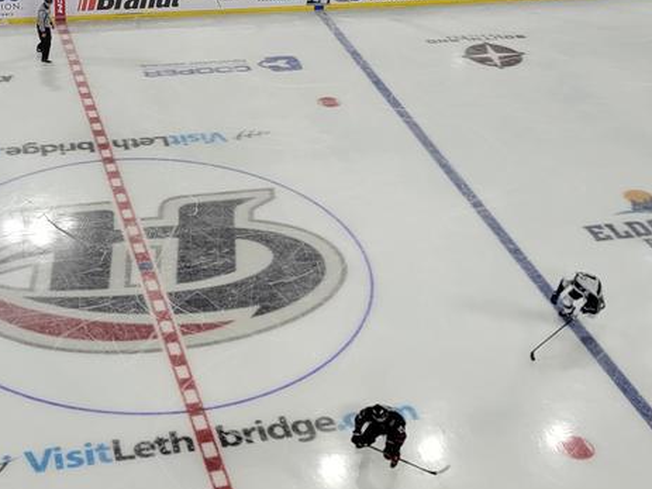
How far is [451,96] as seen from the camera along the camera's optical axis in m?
17.8

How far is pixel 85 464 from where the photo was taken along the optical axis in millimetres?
9273

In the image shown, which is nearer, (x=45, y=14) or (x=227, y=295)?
(x=227, y=295)

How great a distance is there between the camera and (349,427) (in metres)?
10.1

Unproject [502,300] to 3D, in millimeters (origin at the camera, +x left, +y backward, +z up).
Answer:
(-2109, -12228, -677)

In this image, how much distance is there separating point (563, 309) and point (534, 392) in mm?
1330

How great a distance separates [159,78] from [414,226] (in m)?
6.36

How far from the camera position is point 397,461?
9542 millimetres

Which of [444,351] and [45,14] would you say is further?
[45,14]

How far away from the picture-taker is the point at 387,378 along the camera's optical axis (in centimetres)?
1080

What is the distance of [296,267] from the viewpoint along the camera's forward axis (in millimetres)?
12393

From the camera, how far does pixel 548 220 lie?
1409 cm

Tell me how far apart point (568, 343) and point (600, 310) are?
20.2 inches

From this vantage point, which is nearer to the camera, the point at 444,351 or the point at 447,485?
the point at 447,485

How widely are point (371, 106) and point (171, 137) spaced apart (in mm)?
3639

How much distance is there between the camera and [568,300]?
11.6m

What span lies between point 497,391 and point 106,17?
42.1 feet

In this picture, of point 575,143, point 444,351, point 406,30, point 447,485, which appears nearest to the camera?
point 447,485

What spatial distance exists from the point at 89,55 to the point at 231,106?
136 inches

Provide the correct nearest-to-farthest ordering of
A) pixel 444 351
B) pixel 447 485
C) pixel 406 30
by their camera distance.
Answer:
pixel 447 485, pixel 444 351, pixel 406 30

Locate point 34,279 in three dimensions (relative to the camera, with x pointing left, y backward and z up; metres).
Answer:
(3.46, -11.66, -0.42)

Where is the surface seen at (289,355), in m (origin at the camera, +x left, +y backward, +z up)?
(0.40, -10.94, -1.22)

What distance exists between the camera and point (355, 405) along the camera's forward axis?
1037 cm
